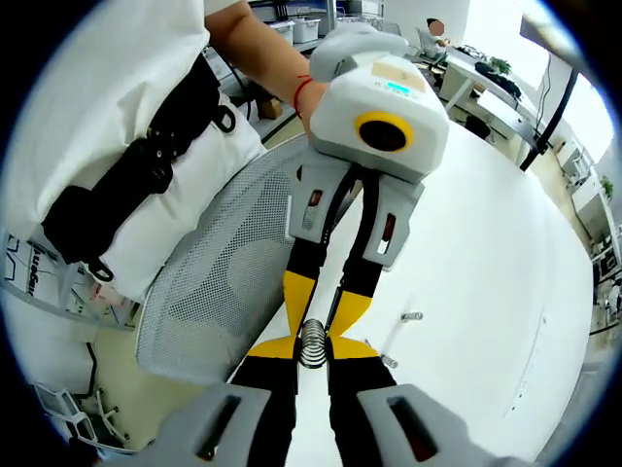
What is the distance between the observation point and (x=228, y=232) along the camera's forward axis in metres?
0.269

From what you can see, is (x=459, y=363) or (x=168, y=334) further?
(x=459, y=363)

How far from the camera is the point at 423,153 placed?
0.267 feet

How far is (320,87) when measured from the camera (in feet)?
0.479

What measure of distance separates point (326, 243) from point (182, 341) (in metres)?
0.254

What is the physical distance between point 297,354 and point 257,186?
24.0 cm

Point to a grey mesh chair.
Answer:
(224, 282)

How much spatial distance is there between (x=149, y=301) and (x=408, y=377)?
0.387m

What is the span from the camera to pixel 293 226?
0.129 metres

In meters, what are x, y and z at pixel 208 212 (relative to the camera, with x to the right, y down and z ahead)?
(-0.136, -0.037, 0.238)

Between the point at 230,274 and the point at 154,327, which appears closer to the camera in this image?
the point at 154,327

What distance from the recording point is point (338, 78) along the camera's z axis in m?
0.066

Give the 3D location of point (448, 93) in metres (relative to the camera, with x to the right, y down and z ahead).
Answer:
(1.663, -1.831, 1.632)

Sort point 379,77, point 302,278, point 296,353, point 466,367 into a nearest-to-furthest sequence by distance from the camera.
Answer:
1. point 379,77
2. point 296,353
3. point 302,278
4. point 466,367

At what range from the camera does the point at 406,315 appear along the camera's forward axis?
0.275 metres

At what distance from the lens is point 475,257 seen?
1.030 ft

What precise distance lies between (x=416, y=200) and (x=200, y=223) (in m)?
0.240

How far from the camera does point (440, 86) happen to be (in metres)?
1.768
